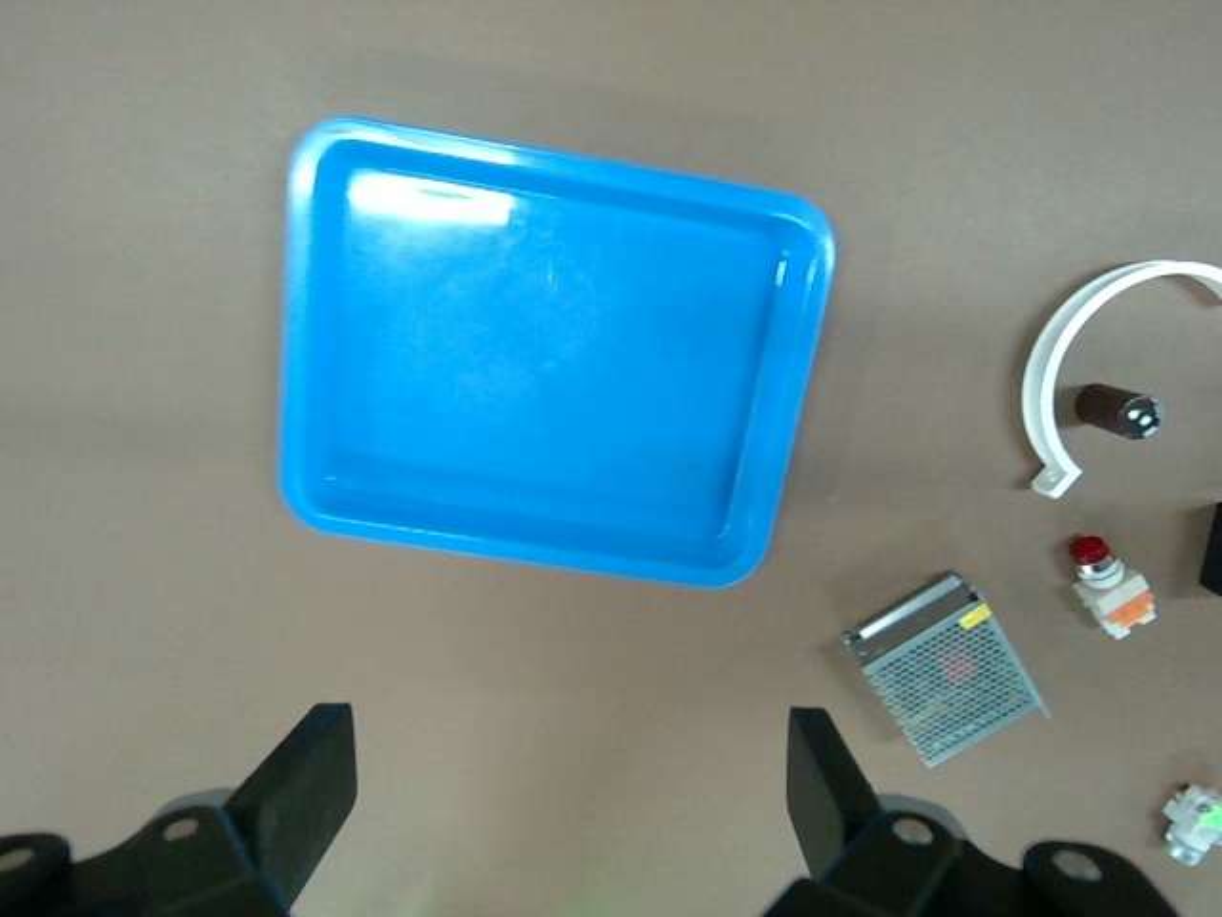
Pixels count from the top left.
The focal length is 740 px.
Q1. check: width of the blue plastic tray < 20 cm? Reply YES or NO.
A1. NO

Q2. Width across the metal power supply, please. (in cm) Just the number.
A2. 10.0

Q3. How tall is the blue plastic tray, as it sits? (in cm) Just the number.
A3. 3.5

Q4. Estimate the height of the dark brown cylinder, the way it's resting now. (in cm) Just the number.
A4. 4.7

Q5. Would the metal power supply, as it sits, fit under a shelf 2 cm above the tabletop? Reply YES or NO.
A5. NO

